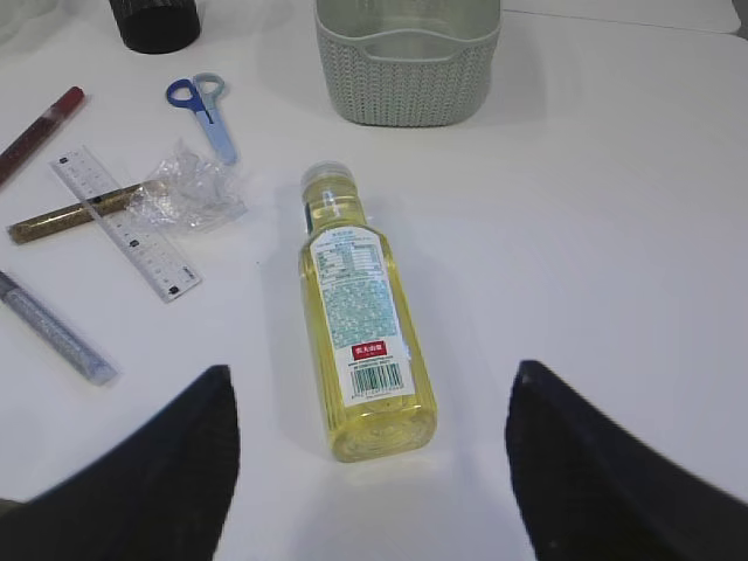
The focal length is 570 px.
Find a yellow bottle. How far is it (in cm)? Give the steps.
Position in the image: (357, 317)
Edge pixels: (306, 319), (407, 299)
Apparent size = √((407 - 306)² + (319 - 299)²) = 103 px
Real size ≈ 6.0 cm
Distance from the camera = focal length · real size / apparent size = 570 · 6.0 / 103 = 33.2 cm
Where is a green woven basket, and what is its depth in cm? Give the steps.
Position in the image: (409, 60)
Edge pixels: (321, 64), (491, 64)
Apparent size = 491 - 321 = 170 px
Real size ≈ 13.9 cm
Distance from the camera = focal length · real size / apparent size = 570 · 13.9 / 170 = 46.6 cm
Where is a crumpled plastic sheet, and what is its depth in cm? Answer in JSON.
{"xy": [188, 188], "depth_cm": 44.9}
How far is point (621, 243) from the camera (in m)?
0.431
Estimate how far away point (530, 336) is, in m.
0.381
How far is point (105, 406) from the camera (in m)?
0.346
